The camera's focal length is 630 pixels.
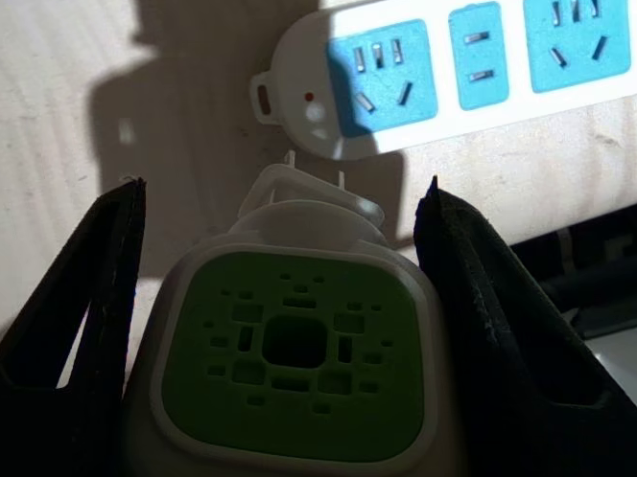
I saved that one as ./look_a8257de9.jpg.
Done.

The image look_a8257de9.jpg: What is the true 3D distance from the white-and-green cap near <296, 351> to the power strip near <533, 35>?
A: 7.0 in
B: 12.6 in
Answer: A
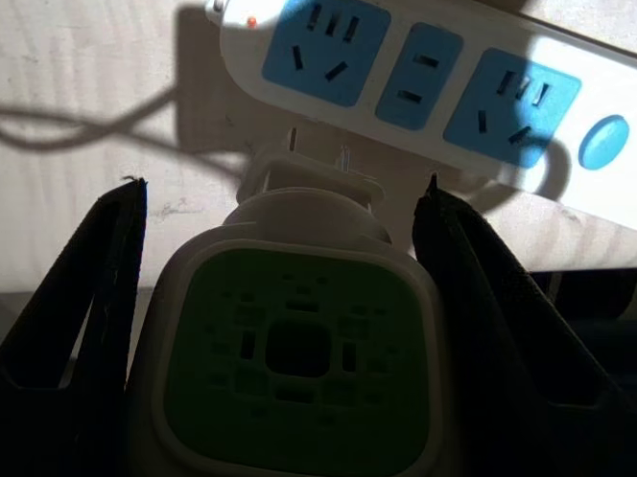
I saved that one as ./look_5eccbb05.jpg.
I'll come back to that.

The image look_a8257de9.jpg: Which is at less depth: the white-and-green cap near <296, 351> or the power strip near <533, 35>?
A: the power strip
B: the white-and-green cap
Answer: B
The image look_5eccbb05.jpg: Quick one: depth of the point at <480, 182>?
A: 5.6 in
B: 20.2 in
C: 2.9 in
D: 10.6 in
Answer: D
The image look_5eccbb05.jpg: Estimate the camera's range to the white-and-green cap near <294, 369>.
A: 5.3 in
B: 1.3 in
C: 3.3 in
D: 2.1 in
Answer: C
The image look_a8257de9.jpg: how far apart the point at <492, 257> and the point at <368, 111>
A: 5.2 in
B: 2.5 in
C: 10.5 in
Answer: A
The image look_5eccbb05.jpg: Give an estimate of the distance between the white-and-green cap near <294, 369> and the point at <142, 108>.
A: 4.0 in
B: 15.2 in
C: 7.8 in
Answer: C
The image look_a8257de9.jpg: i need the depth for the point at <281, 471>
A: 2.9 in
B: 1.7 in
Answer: A
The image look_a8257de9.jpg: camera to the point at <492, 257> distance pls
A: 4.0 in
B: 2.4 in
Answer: A
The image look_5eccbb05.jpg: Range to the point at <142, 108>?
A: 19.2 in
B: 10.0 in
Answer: B
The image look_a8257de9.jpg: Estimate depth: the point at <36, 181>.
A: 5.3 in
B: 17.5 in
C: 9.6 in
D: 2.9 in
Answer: C
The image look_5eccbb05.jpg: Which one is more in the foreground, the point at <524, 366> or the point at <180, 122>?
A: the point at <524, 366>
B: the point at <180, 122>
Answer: A
